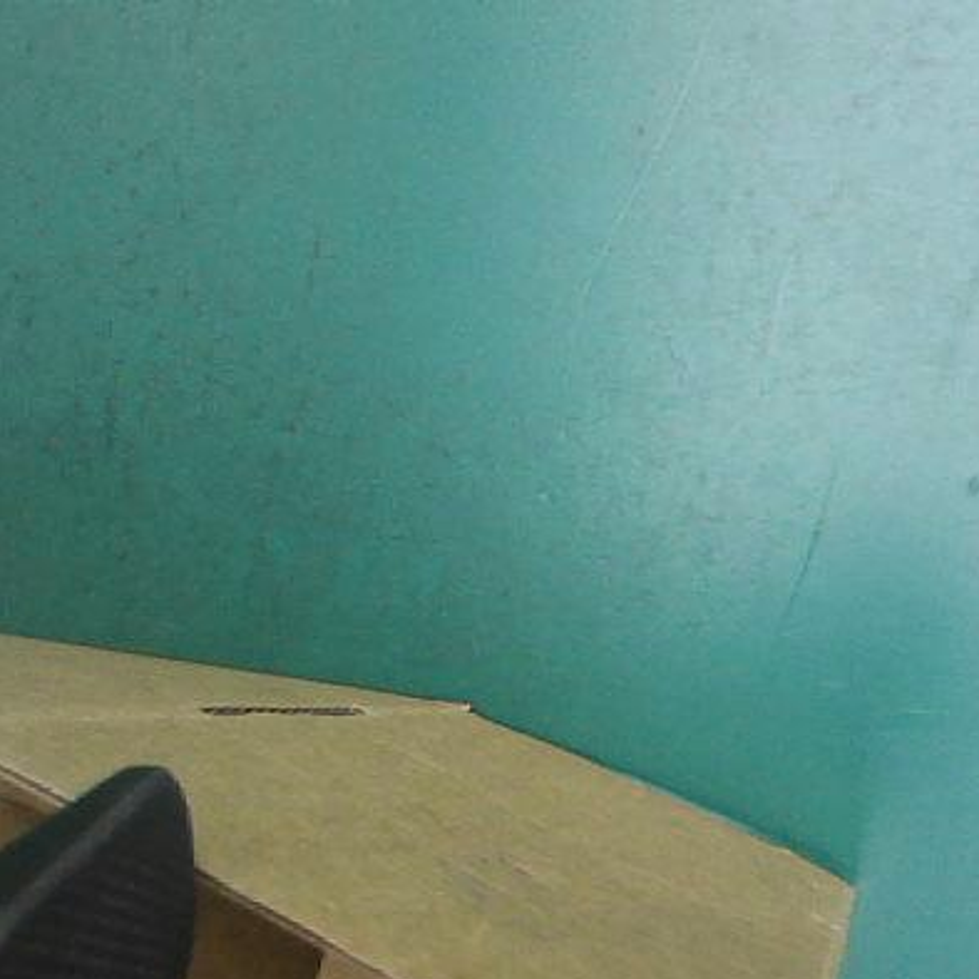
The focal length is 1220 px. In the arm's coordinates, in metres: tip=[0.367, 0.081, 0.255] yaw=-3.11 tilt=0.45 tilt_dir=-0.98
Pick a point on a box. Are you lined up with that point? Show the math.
Box: at (329, 925)
Where the gripper would land: (776, 691)
Gap right in the image ≈ -0.028 m
Gap up in the image ≈ -0.008 m
Image right, in the arm's axes = (cos(yaw), sin(yaw)) = (cos(-3.11), sin(-3.11)) = (-1.000, -0.032)
Image up, in the arm's axes = (-sin(yaw), cos(yaw)) = (0.032, -1.000)
Move = gap right × image right + gap up × image up = -0.028 × (-1.000, -0.032) + (-0.008) × (0.032, -1.000) = (0.028, 0.009) m
Goal = tip + move = (0.367, 0.081) + (0.028, 0.009) = (0.395, 0.090) m
Length of the move = √(0.028² + 0.009²) = 0.029 m
Lined up (within 0.02 m)? 0.029 ≥ 0.02, so no
